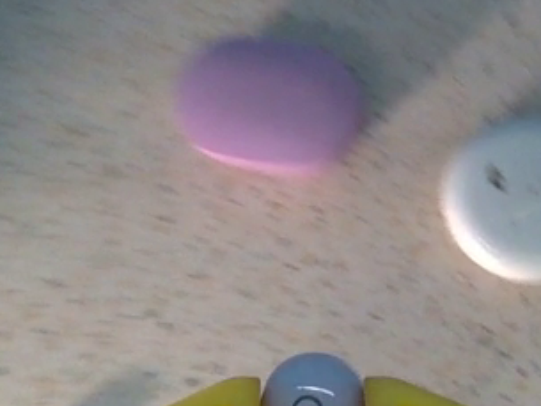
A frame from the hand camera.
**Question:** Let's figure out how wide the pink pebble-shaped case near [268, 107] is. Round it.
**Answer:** 6 cm or so.

